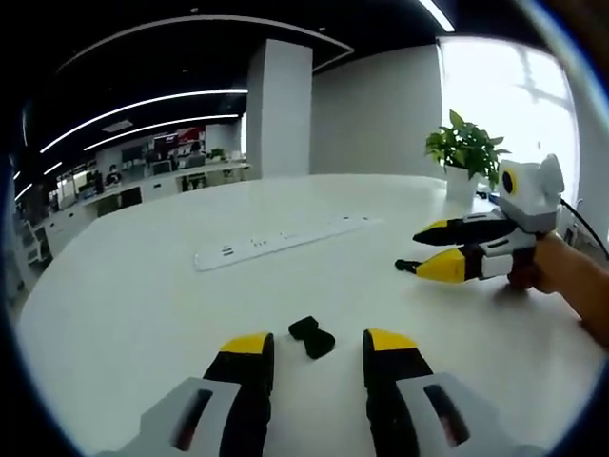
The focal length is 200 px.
What's the depth to the flat white power strip in centimeters? -> 27
How far back from the spot at pixel x=329, y=79 is the spot at pixel x=205, y=128 along the optical axis in centimeters? -> 181
